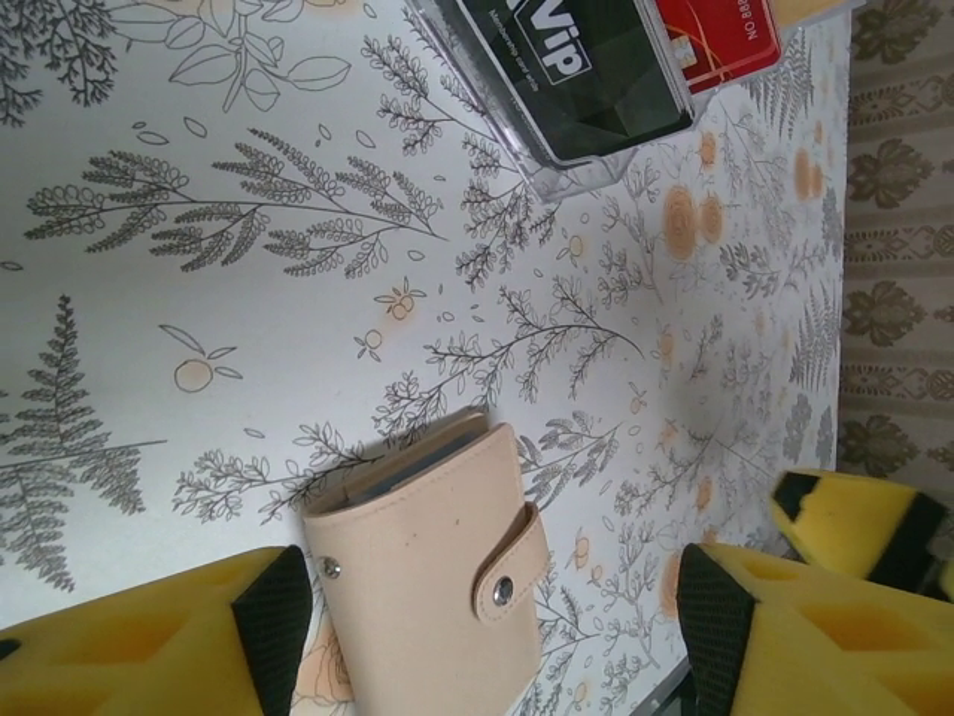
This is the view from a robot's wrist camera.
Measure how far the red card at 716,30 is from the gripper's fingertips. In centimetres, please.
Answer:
18.2 cm
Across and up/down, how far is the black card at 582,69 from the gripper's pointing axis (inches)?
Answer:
1.2 in to the right and 2.9 in up
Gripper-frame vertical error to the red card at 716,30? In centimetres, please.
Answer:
8.6 cm up
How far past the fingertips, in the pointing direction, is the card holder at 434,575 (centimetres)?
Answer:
6.1 cm
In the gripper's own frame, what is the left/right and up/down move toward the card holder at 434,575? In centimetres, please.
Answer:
1.7 cm to the left and 6.4 cm down
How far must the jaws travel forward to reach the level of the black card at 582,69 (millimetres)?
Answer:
137 mm
